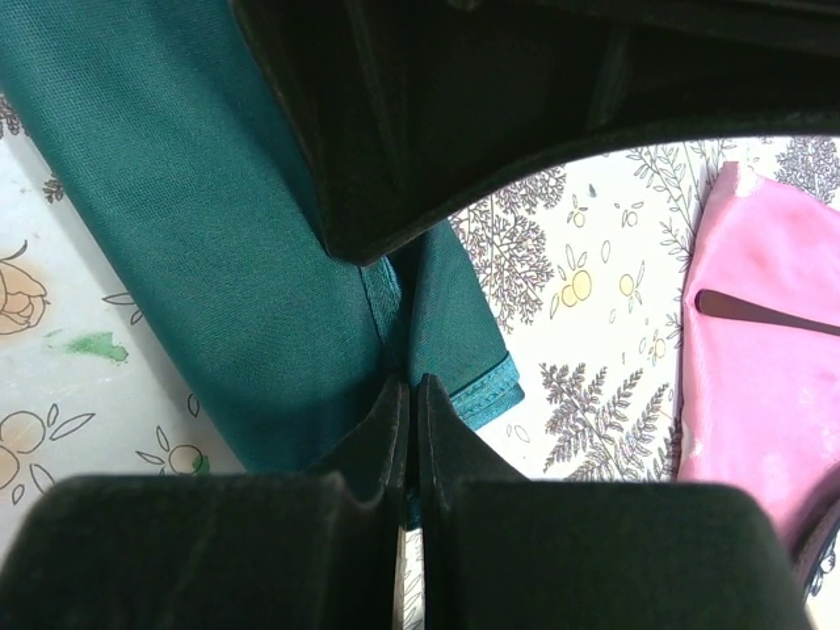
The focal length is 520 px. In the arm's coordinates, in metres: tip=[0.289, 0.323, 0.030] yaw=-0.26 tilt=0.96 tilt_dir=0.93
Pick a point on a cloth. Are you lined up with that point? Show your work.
Cloth: at (759, 381)
Where the gripper would land if lowered straight down: (394, 381)
Offset right in the image ~ 0.188 m
Offset up in the image ~ -0.011 m
Image right, in the arm's axes = (cos(yaw), sin(yaw)) = (cos(-0.26), sin(-0.26)) = (0.966, -0.257)
Image up, in the arm's axes = (-sin(yaw), cos(yaw)) = (0.257, 0.966)
Move = offset right * image right + offset up * image up = 0.188 * (0.966, -0.257) + (-0.011) * (0.257, 0.966) = (0.179, -0.059) m
New position = tip + move = (0.289, 0.323) + (0.179, -0.059) = (0.468, 0.264) m
Length of the move = sqrt(0.179**2 + (-0.059)**2) = 0.188 m
Lined up (within 0.02 m)? 0.188 >= 0.02, so no
